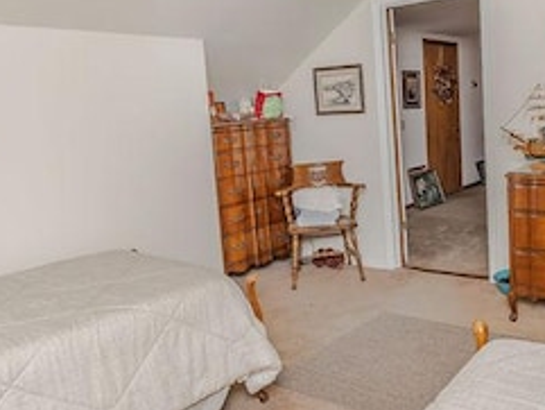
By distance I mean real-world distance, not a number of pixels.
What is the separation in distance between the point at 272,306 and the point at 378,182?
1.33 metres

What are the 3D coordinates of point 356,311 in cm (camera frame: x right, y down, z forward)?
(59, 69, 364)

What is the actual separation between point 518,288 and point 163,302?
6.64 ft

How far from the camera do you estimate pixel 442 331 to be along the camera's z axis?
10.3 ft

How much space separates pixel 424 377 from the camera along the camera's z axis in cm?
268

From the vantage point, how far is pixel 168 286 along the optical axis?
2.53 m

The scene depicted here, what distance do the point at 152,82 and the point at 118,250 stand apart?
1141mm

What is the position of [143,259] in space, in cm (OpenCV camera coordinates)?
(-60, 26, 305)

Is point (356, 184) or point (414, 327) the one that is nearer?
point (414, 327)

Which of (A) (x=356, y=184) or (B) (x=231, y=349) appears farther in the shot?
(A) (x=356, y=184)

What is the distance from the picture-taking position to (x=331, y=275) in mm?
4491

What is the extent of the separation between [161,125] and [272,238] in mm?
1440

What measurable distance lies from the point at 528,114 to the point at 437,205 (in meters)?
3.13

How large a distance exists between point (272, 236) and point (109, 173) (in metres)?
1.59

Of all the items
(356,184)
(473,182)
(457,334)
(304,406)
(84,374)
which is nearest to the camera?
(84,374)

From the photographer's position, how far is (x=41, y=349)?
213 centimetres

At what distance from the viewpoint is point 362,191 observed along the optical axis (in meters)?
4.54

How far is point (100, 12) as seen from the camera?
3.34m

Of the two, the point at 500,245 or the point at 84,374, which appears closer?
the point at 84,374

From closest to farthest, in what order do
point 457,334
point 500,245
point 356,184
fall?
1. point 457,334
2. point 500,245
3. point 356,184

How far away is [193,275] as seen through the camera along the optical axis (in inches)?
105

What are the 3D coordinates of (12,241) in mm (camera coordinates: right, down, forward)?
(-1286, 170, 3320)

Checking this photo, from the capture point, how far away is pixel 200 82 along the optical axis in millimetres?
4060
